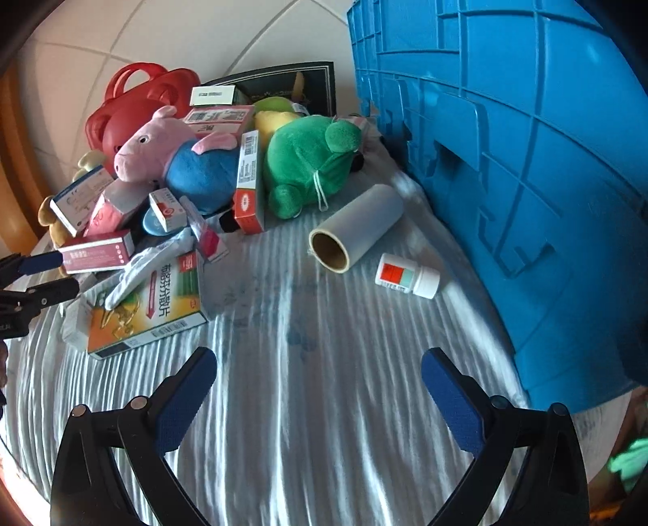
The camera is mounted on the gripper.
When the pink pig plush at 163,152 and the small white pill bottle at 397,272 are compared by distance to the camera, the closer is the small white pill bottle.
